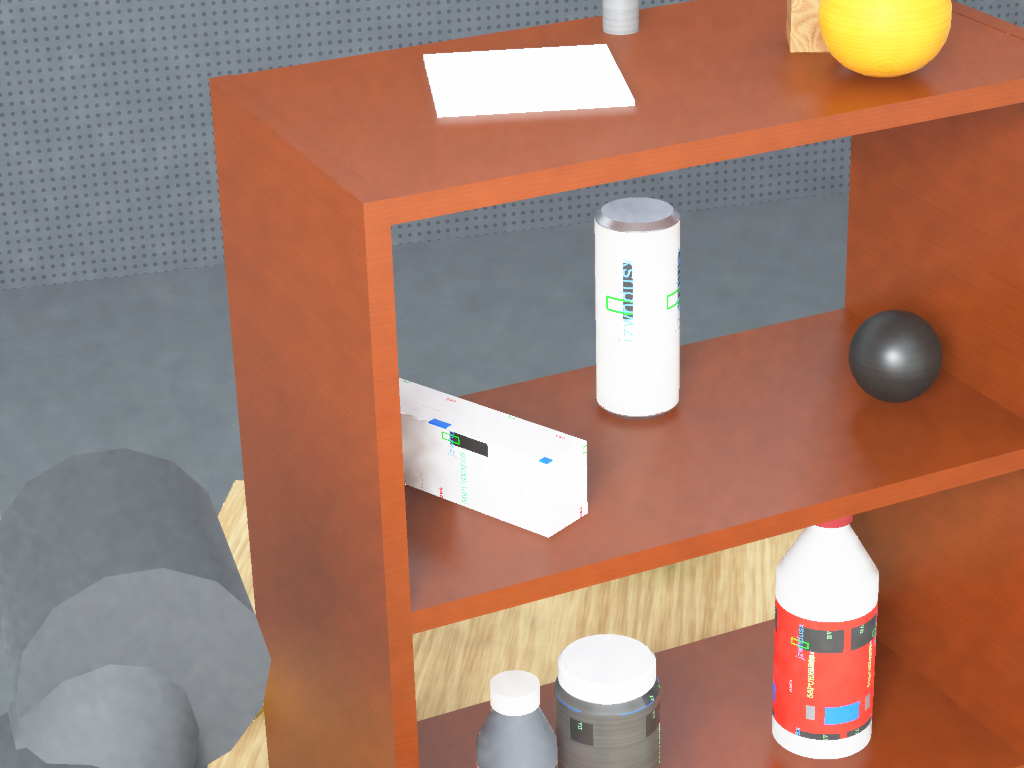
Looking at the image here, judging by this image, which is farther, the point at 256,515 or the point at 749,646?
the point at 749,646

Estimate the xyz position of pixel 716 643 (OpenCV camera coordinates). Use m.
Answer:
(0.149, 0.189, 1.642)

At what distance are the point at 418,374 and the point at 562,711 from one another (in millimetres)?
2518

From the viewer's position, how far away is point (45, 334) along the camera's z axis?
407.8cm

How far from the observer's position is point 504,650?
166.7 centimetres

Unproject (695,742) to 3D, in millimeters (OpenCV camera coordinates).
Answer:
(124, 243, 1529)

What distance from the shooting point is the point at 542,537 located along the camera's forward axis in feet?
4.267

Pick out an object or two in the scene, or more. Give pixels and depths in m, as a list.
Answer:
- bottle [516,726]: 1.348 m
- box [492,461]: 1.307 m

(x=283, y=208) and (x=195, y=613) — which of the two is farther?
(x=283, y=208)

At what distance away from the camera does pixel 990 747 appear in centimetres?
151.4

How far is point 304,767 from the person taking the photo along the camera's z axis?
143.9cm

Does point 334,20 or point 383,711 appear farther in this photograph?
point 334,20

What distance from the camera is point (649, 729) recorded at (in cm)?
138.0

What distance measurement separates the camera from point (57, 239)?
4.258 metres

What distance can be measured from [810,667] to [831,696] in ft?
0.084

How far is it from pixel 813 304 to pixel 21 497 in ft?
10.477

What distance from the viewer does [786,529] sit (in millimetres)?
1325

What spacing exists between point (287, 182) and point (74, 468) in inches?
10.58
